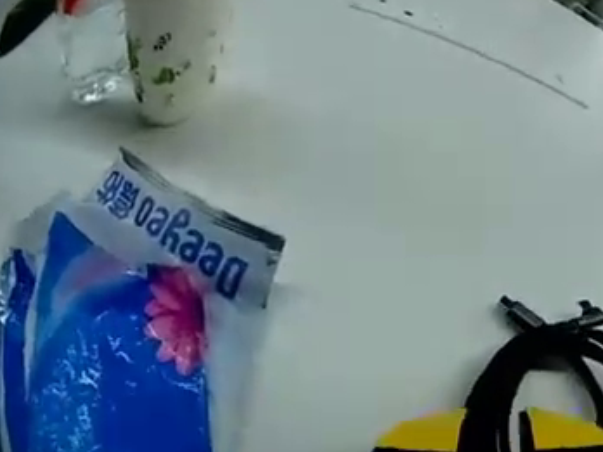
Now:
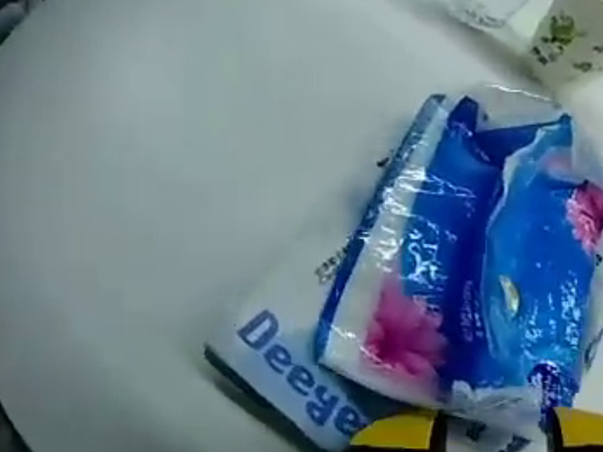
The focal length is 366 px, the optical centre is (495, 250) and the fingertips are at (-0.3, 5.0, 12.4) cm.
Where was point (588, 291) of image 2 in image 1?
[207, 416]
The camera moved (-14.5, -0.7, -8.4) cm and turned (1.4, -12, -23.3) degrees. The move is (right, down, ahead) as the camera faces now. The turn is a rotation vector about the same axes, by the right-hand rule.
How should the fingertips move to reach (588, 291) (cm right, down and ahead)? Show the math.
Same point in image 1: (207, 416)
Lens distortion: too large to triangulate
Depth by eye ≈ 17.9 cm
Right of the camera ≈ 4.7 cm
Down from the camera ≈ 2.1 cm
From the fingertips = (right, down, depth) - fingertips = (4.7, 2.1, 17.9) - (-0.3, 5.0, 12.4) = (5.0, -2.9, 5.5) cm
Would the fingertips close on that exact spot? no
